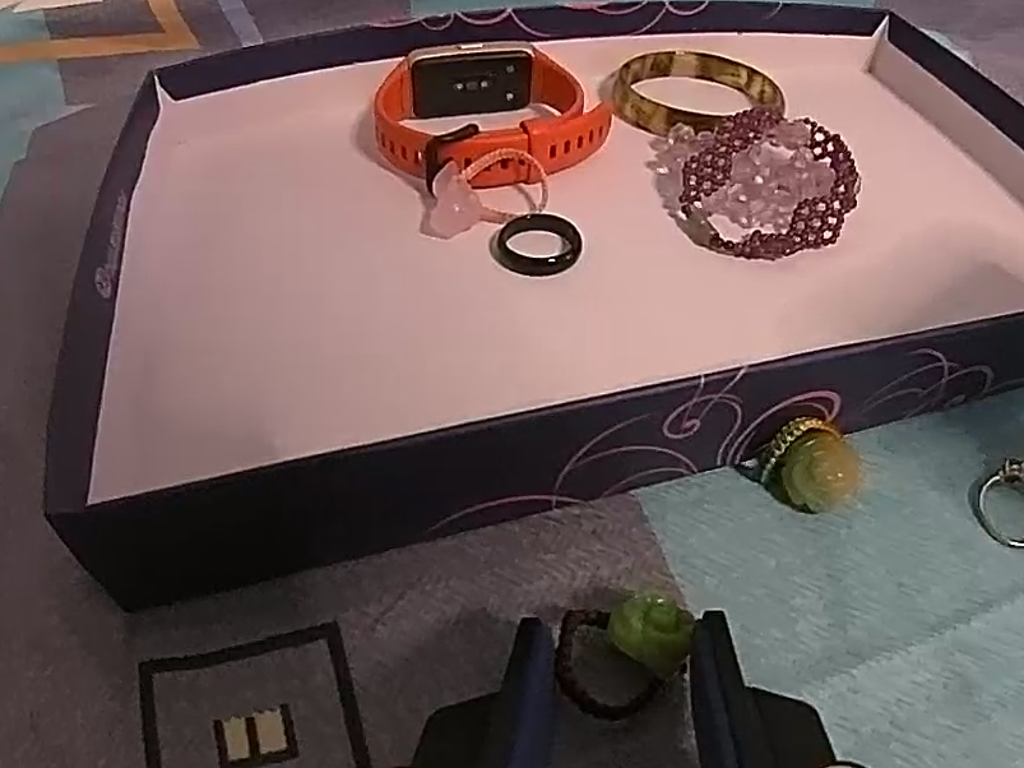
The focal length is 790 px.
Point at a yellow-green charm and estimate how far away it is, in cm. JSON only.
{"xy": [811, 466], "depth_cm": 15.4}
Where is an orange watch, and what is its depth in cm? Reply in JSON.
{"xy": [485, 74], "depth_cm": 23.5}
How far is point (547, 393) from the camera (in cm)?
17.0
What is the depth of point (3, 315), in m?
0.170
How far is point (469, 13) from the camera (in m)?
0.240
